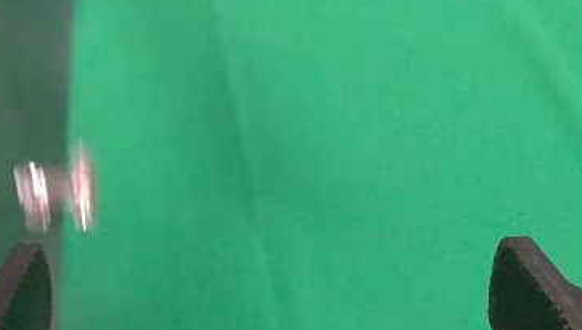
The spot at pixel (563, 211) is at a depth of 0.613m.
The estimated depth of the spot at pixel (373, 58) from the camera is 0.733m.
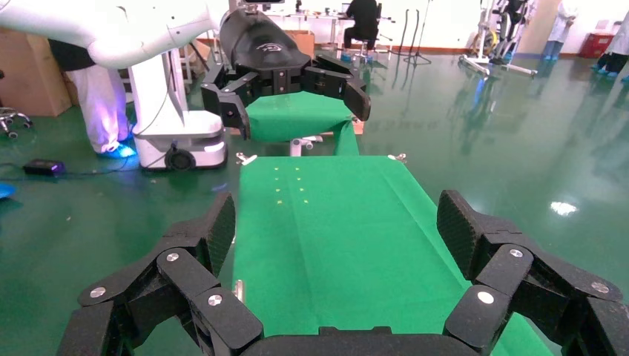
The spot at pixel (208, 167) is at a depth of 2.119m.
The estimated depth of the spot at pixel (90, 201) from the camera is 1.790m.
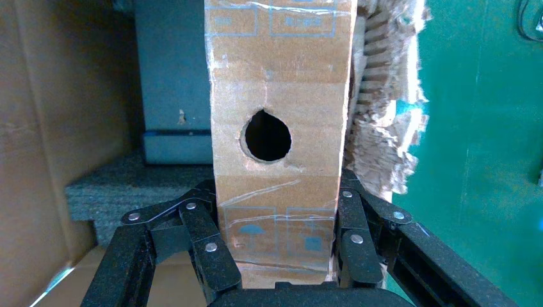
The spot at pixel (165, 100) is at a depth of 0.392m.
